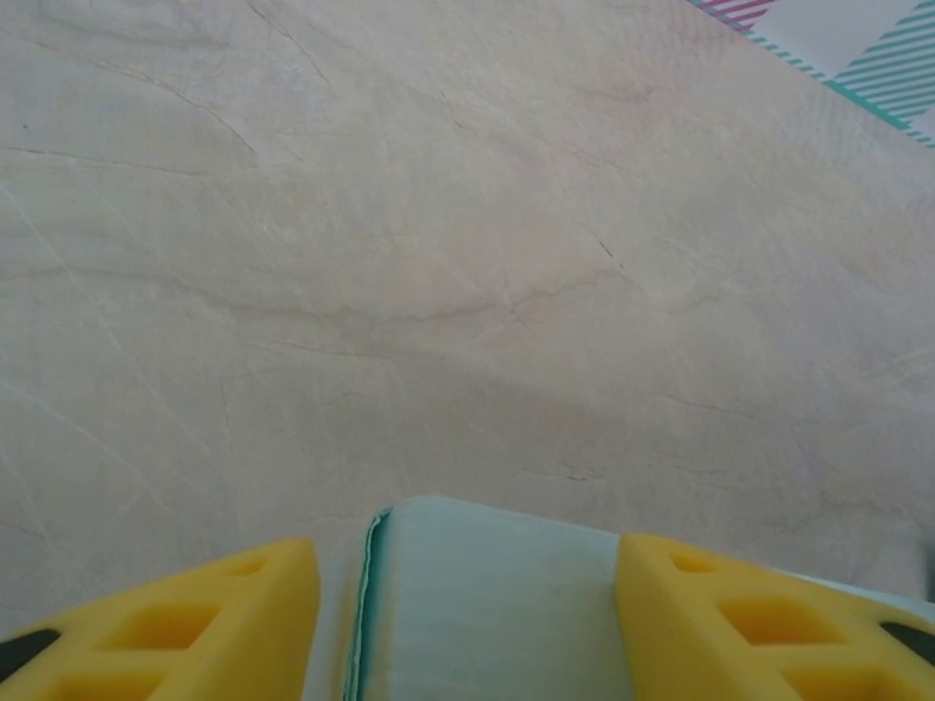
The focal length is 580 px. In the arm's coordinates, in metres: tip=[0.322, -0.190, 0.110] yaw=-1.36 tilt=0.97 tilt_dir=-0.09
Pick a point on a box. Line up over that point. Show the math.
Box: pixel (482, 586)
Going straight down, the gripper lands at: (464, 569)
Gap right in the picture ≈ 0.002 m
Gap up in the picture ≈ -0.002 m
Picture right, in the arm's axes = (cos(yaw), sin(yaw)) = (cos(-1.36), sin(-1.36)) = (0.209, -0.978)
Picture up, in the arm's axes = (-sin(yaw), cos(yaw)) = (0.978, 0.209)
Move = gap right × picture right + gap up × picture up = 0.002 × (0.209, -0.978) + (-0.002) × (0.978, 0.209) = (-0.002, -0.002) m
New position = tip + move = (0.322, -0.190) + (-0.002, -0.002) = (0.320, -0.192) m
Length of the move = √((-0.002)² + (-0.002)²) = 0.003 m
Already lined up (within 0.02 m)? 0.003 < 0.02, so yes
